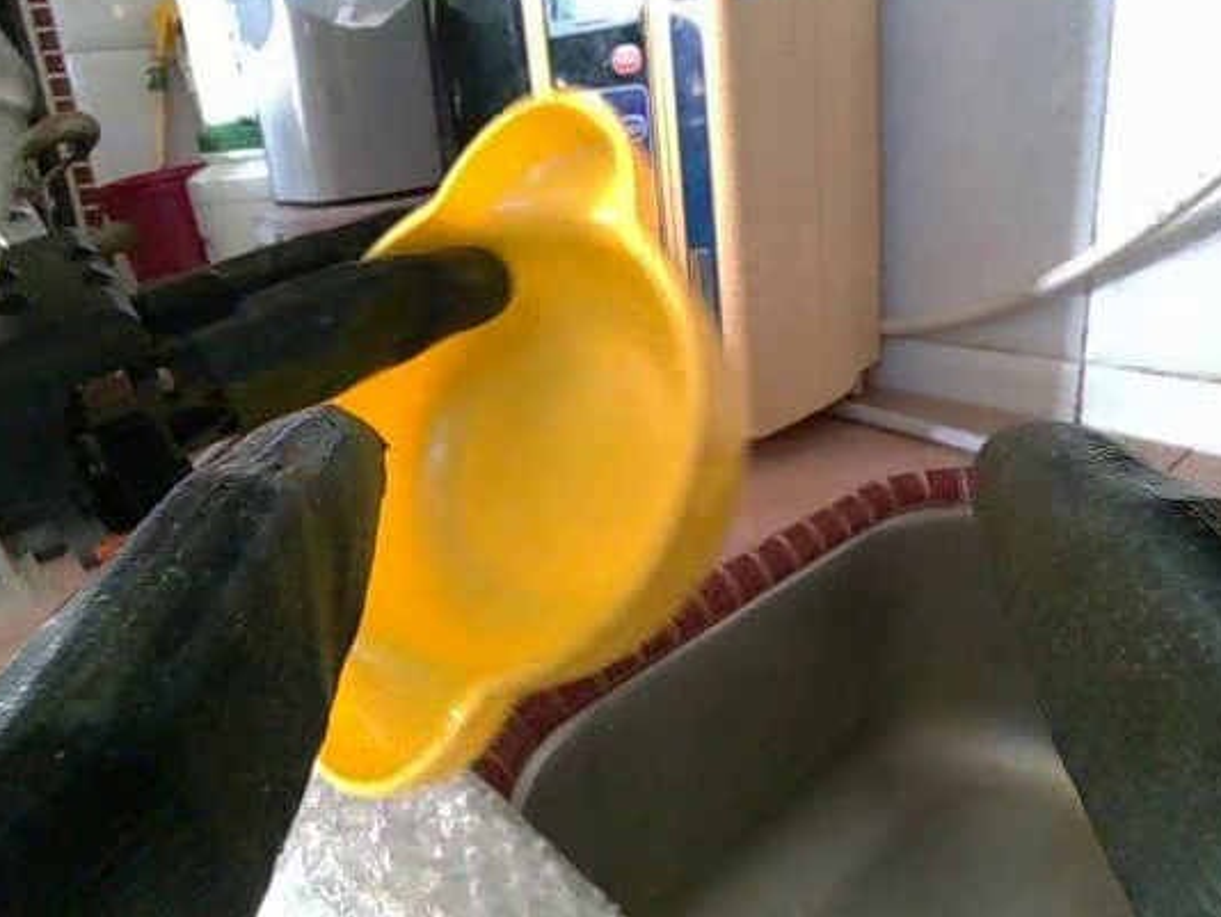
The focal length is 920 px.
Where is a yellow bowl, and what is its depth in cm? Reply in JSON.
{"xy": [563, 453], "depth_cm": 22.6}
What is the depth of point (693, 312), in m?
0.177
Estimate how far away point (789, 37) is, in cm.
44.1
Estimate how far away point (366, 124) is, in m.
0.563
